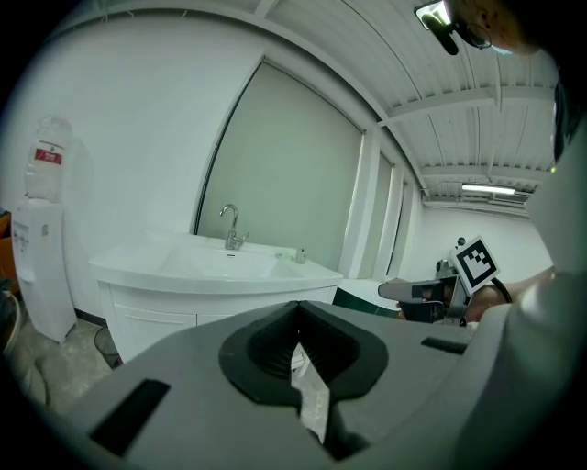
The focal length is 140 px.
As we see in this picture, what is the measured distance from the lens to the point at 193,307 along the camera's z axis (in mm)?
360

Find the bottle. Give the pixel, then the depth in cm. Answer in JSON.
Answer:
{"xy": [300, 255], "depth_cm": 93.3}

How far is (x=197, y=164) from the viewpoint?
687 millimetres

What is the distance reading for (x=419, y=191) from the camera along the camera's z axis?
296.5 cm

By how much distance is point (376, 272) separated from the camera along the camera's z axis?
235.1 cm

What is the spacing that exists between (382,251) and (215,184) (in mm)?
2719

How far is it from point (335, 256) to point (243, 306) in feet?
4.744

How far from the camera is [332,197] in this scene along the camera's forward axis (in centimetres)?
153.4

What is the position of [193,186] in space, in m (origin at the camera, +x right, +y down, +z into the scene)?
(-0.606, -0.283, 0.700)

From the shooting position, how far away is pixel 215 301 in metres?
0.396

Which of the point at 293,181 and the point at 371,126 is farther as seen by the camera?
the point at 371,126

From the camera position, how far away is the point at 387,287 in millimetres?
204

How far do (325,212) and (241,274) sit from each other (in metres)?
1.094

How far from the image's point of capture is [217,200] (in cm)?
92.3

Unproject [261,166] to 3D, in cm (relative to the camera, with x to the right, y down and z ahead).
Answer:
(-27.2, -55.4, 105.5)

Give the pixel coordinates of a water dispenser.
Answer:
(42, 230)

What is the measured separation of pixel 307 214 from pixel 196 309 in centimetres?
119.3

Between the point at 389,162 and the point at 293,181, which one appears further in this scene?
the point at 389,162

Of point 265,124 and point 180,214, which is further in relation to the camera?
point 265,124
